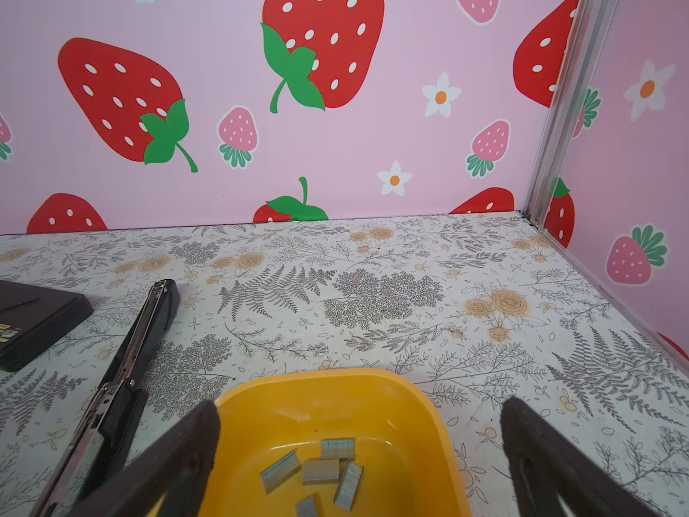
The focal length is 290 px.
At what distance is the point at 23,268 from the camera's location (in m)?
0.477

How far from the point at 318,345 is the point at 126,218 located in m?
0.512

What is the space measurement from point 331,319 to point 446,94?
0.391 meters

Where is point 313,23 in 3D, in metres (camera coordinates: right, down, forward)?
(-0.045, -0.325, 0.423)

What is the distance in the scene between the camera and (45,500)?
0.203 metres

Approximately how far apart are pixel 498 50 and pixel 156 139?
0.582 m

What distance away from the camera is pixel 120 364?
11.22 inches

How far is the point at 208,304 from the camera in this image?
382 mm

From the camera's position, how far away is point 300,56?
0.446 meters

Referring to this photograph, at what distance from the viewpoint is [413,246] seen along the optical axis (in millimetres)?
456

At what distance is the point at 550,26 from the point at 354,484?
604 mm

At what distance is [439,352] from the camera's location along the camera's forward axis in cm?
29.7

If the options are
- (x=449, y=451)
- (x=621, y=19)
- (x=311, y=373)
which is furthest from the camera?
(x=621, y=19)

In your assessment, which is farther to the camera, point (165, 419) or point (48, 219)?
point (48, 219)

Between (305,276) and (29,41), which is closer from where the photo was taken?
(305,276)

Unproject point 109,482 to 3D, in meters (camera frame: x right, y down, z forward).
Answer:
(-0.051, 0.046, 0.068)

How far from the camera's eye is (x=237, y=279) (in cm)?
41.9
